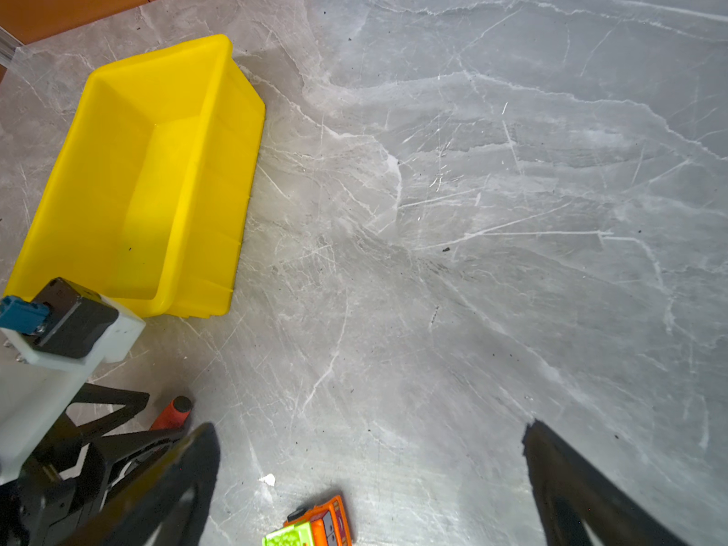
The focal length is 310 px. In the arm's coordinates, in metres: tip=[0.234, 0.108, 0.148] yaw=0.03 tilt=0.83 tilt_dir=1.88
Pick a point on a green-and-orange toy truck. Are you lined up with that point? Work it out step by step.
Green-and-orange toy truck: at (315, 526)
Spot straight below the gripper: (425, 400)
Gap right in the image ≈ -0.067 m
Gap up in the image ≈ -0.066 m
Image right, in the arm's axes = (cos(yaw), sin(yaw)) = (cos(0.03), sin(0.03)) = (1.000, 0.030)
Image up, in the arm's axes = (-sin(yaw), cos(yaw)) = (-0.030, 1.000)
Move = gap right × image right + gap up × image up = -0.067 × (1.000, 0.030) + (-0.066) × (-0.030, 1.000) = (-0.065, -0.068) m
New position = tip + move = (0.234, 0.108) + (-0.065, -0.068) = (0.169, 0.040) m
Length of the move = √((-0.065)² + (-0.068)²) = 0.094 m
Lined up (within 0.02 m)? 0.094 ≥ 0.02, so no
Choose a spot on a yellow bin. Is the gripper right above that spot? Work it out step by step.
Yellow bin: at (138, 227)
Spot straight below the gripper: (425, 400)
Gap right in the image ≈ -0.308 m
Gap up in the image ≈ 0.162 m
Image right, in the arm's axes = (cos(yaw), sin(yaw)) = (cos(0.03), sin(0.03)) = (1.000, 0.030)
Image up, in the arm's axes = (-sin(yaw), cos(yaw)) = (-0.030, 1.000)
Move = gap right × image right + gap up × image up = -0.308 × (1.000, 0.030) + 0.162 × (-0.030, 1.000) = (-0.313, 0.153) m
New position = tip + move = (0.234, 0.108) + (-0.313, 0.153) = (-0.079, 0.261) m
Length of the move = √((-0.313)² + 0.153²) = 0.348 m
Lined up (within 0.02 m)? 0.348 ≥ 0.02, so no
